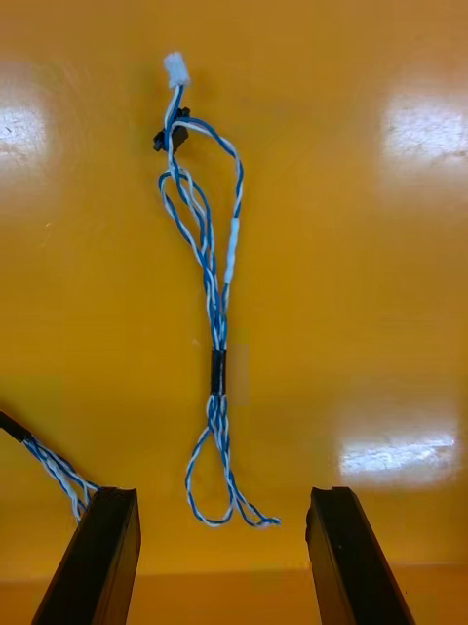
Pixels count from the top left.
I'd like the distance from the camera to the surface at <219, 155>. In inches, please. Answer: 5 in
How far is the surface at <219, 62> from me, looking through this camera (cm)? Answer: 12 cm
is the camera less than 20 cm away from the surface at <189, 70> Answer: yes
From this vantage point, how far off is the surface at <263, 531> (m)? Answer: 0.18 m
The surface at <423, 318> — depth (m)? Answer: 0.15 m
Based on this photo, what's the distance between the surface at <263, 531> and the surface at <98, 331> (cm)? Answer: 12 cm
